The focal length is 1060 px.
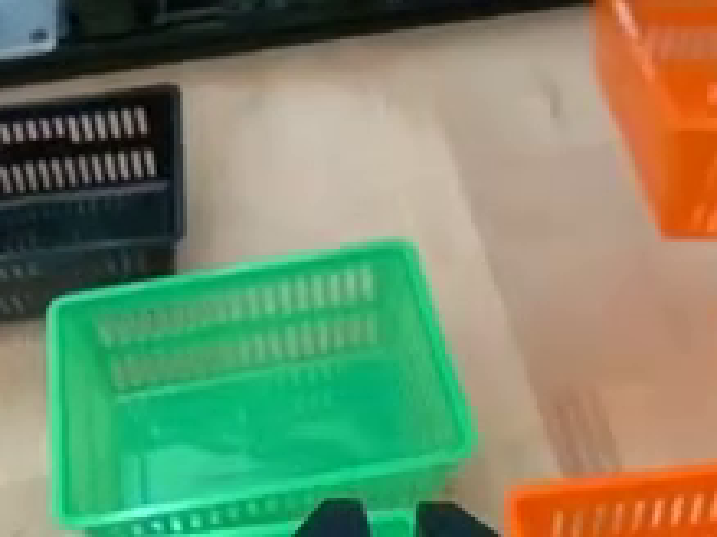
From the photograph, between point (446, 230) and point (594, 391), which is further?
point (446, 230)

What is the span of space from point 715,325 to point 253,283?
208mm

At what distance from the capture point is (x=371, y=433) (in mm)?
449

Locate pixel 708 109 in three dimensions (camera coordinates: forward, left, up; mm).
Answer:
(466, -147, 66)

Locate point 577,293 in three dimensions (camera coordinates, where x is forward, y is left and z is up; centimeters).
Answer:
(50.1, -10.1, -1.3)

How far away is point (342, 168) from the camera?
0.570m

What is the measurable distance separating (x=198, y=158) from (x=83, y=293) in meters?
0.133

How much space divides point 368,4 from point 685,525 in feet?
1.276

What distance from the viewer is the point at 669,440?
44.2 cm

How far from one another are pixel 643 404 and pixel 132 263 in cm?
22.9

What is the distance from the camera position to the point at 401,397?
0.460m

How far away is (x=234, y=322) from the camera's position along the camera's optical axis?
17.99 inches

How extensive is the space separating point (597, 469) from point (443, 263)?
0.434ft

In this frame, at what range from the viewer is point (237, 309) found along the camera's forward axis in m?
0.453

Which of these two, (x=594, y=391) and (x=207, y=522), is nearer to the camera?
(x=207, y=522)

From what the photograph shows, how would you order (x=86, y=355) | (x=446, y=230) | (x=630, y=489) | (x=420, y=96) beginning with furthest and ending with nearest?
1. (x=420, y=96)
2. (x=446, y=230)
3. (x=86, y=355)
4. (x=630, y=489)

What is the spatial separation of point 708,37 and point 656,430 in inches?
6.77

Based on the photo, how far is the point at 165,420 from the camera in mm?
458

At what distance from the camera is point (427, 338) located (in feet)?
1.343

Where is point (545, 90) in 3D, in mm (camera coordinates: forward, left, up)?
(608, -102, 97)

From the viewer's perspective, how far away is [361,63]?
63.6cm

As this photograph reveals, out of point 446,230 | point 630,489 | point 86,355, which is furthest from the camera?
point 446,230
